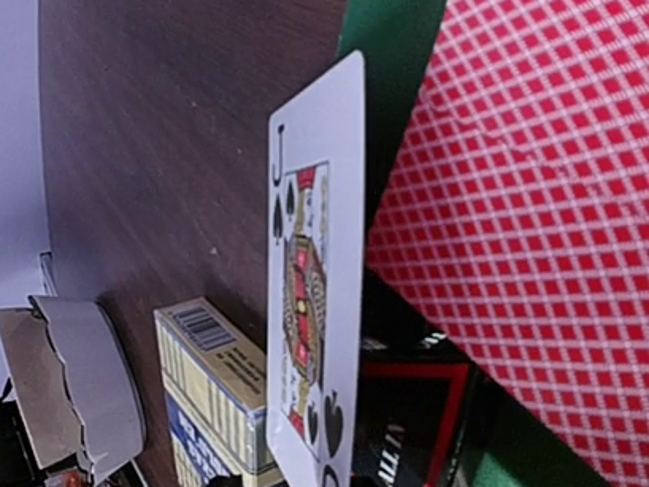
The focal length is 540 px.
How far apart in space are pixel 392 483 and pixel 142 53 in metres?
0.178

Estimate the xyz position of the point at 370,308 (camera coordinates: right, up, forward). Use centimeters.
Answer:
(1.0, -1.3, 11.1)

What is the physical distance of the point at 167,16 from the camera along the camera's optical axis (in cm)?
17.2

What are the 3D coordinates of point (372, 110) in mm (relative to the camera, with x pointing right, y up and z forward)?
(9, 26, 103)

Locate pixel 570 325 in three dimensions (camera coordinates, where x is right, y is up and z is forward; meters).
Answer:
(0.034, -0.012, 0.069)

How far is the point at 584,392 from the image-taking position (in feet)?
0.220

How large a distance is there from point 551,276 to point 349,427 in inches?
1.47

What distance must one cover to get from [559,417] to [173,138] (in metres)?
0.160

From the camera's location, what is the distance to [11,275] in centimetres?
55.2

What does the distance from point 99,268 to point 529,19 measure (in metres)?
0.317

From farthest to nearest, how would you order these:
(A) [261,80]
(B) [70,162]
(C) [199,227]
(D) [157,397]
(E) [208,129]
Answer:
(B) [70,162] > (D) [157,397] > (C) [199,227] > (E) [208,129] > (A) [261,80]

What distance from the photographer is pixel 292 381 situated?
11.2 cm

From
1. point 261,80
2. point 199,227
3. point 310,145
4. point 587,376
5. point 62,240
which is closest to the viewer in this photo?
point 587,376

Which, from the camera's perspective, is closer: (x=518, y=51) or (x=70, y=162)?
(x=518, y=51)

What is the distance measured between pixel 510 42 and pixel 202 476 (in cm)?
18.2

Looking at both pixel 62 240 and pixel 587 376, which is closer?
pixel 587 376

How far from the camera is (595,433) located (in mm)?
66

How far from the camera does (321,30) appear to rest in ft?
0.368

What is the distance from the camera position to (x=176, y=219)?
0.200 metres

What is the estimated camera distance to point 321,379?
0.094m

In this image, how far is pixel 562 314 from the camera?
0.229 ft

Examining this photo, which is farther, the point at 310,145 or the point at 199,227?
the point at 199,227

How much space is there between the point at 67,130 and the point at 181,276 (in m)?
0.189
